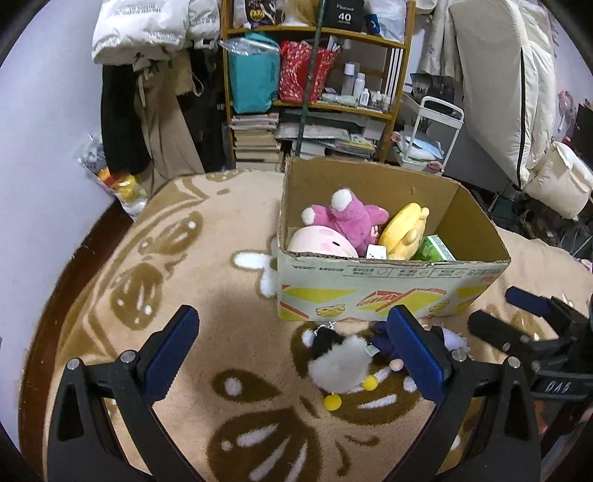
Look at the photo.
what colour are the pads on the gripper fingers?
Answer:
dark blue
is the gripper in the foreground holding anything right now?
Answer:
no, nothing between its fingers
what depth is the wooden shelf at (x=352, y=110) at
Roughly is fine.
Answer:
78 cm
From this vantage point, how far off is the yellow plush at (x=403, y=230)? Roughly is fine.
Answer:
23 cm
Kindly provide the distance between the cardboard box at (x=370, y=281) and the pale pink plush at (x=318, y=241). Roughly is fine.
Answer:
6 cm
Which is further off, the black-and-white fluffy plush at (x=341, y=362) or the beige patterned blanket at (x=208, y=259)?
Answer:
the beige patterned blanket
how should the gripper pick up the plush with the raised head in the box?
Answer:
Close gently around its soft body and lift straight up so it clears the box walls.
